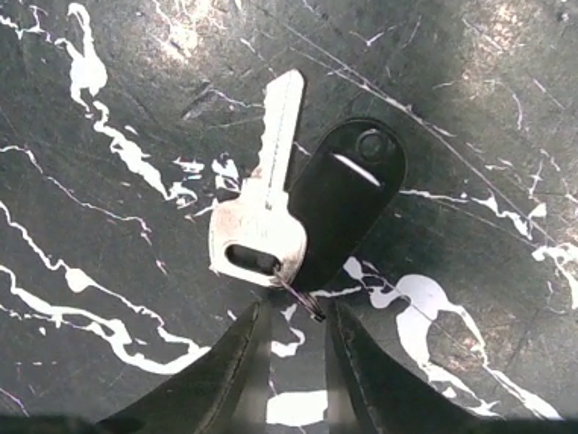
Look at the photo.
Input: Work out whether the point at (505, 82) or the point at (182, 283) is the more distant one.
Output: point at (182, 283)
Input: Give me the depth of the point at (263, 333). Report lengths in mm.
Output: 140
Input: I'd like the distance from the camera to the point at (232, 270). Report lengths in mm.
Output: 153
Input: Can you estimate how far the point at (231, 122) is from the point at (505, 82) (mm)?
Output: 63
